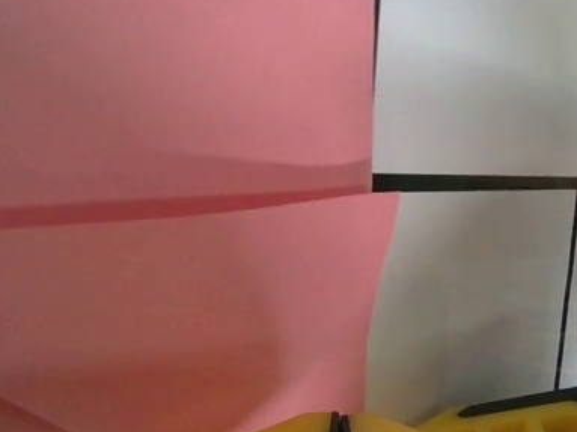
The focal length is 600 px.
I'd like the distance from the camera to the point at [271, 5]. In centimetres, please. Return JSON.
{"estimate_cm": 10.0}

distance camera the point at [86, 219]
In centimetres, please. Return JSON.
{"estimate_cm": 8.6}

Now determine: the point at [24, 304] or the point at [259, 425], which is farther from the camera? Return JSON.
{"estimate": "point at [259, 425]"}

